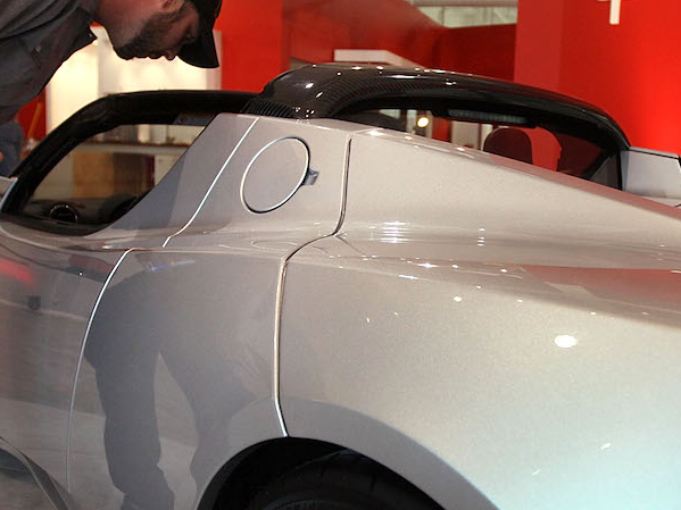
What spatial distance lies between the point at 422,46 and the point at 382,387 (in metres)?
15.2

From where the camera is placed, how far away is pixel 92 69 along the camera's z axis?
34.8 ft

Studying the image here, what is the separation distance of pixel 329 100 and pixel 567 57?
16.7 ft

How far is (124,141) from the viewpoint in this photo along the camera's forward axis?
921cm

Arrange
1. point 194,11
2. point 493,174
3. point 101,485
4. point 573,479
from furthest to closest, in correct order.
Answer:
point 194,11, point 101,485, point 493,174, point 573,479

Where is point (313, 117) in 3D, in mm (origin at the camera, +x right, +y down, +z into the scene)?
(-35, -213, 1329)

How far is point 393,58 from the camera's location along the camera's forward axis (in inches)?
473

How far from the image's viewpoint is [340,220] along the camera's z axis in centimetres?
113

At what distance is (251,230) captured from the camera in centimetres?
122

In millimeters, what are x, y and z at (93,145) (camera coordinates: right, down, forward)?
(-2314, -1044, 8518)

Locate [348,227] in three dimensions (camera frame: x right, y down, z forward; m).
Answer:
(0.02, -0.04, 1.11)

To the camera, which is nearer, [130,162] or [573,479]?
[573,479]

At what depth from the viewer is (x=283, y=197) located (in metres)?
1.23

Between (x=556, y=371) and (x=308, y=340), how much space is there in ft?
1.05

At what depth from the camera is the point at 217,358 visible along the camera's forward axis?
1.09 meters

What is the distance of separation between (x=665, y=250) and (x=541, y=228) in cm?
15

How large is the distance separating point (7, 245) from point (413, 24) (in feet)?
45.1

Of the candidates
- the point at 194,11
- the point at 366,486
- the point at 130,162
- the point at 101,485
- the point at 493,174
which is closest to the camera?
the point at 366,486

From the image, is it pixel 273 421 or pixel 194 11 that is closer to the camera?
pixel 273 421

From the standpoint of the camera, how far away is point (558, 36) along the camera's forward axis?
6.03 metres

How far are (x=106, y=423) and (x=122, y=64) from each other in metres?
9.00

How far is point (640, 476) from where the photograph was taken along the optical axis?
65 cm
